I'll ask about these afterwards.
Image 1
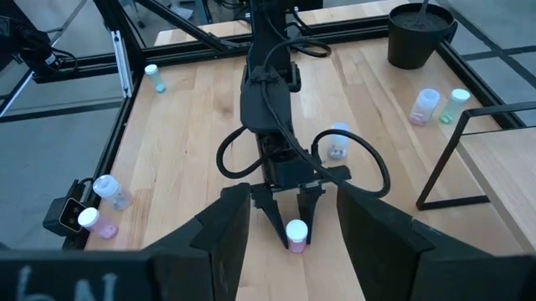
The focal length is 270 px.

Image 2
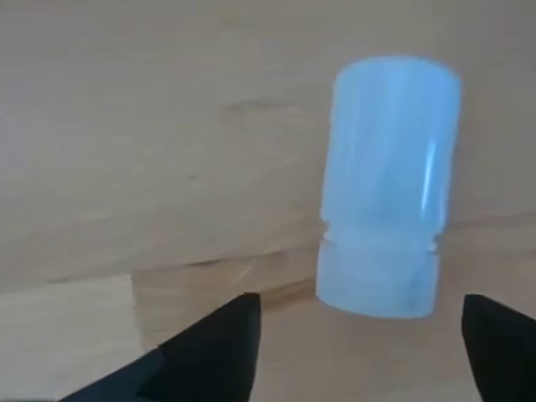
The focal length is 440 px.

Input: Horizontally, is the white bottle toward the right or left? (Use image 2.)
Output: right
